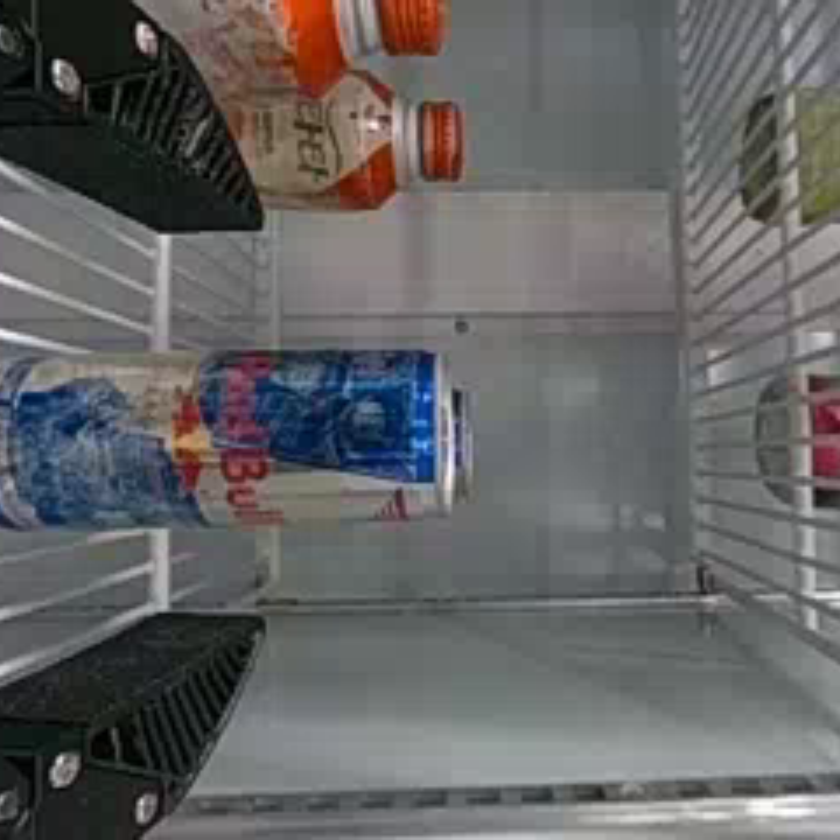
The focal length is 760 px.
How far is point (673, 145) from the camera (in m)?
0.517
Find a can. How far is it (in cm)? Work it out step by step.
Position in the image: (239, 439)
Edges: (204, 355), (208, 527)
Span in the image = sqrt((208 - 204)^2 + (527 - 355)^2) = 172 px
True span: about 5.0 cm
Depth = focal length * true span / span in the image = 760 * 5.0 / 172 = 22.1 cm
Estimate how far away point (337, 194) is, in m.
0.356
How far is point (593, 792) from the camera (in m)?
0.207
